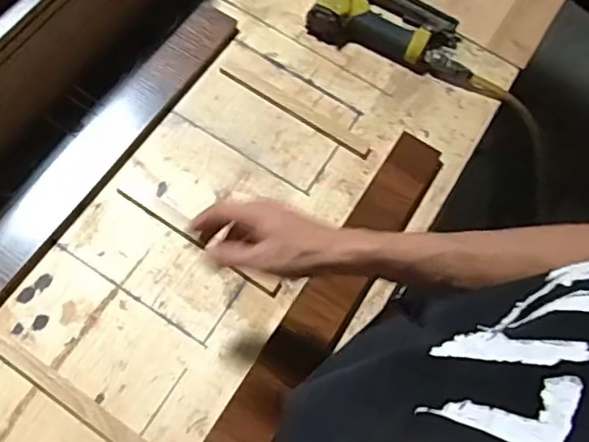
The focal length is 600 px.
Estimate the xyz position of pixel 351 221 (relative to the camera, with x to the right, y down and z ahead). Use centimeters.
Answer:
(7.0, -0.1, 78.4)

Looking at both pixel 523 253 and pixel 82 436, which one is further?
pixel 82 436

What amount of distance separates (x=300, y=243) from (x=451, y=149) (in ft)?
1.34

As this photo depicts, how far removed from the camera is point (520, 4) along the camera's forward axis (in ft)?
3.41

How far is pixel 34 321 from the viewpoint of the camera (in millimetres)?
665

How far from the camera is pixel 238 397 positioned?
0.67m

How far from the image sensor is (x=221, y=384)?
68.2 cm

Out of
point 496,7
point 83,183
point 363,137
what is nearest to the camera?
point 83,183

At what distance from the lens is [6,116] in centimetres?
68.8

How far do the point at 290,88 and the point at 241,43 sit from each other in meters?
0.10

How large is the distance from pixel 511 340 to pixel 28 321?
0.54m

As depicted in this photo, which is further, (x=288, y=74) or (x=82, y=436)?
(x=288, y=74)

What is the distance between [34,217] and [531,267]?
53.8 cm

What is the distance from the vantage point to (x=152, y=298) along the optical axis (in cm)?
70.5

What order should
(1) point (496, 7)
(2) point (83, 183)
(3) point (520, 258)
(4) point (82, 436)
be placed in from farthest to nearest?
1. (1) point (496, 7)
2. (2) point (83, 183)
3. (4) point (82, 436)
4. (3) point (520, 258)

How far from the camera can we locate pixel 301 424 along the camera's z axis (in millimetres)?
501

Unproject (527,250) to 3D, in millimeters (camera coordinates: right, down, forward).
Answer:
(185, 23, 513)

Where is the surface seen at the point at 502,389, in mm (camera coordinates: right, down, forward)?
(98, 80, 305)

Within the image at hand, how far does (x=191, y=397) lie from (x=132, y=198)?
251 millimetres

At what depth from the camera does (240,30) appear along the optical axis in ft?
2.90

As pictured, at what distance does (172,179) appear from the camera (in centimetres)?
76.6

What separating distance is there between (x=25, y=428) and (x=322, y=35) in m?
0.66

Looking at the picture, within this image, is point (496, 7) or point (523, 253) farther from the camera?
point (496, 7)
